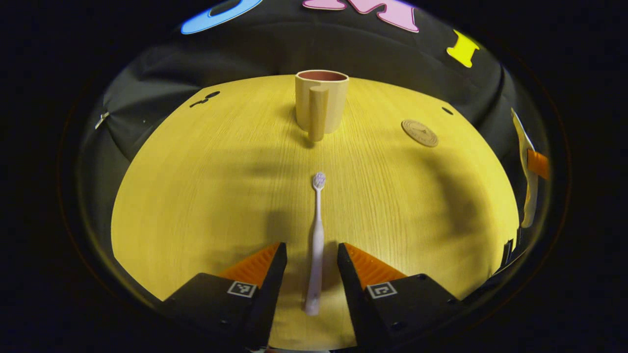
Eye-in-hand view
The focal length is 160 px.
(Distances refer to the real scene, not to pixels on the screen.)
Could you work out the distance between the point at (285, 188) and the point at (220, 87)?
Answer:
Just about 0.549 m.
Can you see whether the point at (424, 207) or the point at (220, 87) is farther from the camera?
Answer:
That would be the point at (220, 87).
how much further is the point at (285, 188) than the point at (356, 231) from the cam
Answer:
0.027 m behind.
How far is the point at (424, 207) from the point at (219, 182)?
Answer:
Around 0.278 m, point to point.
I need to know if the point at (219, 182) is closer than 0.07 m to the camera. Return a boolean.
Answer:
false
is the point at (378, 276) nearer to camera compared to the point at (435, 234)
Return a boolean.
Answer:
true
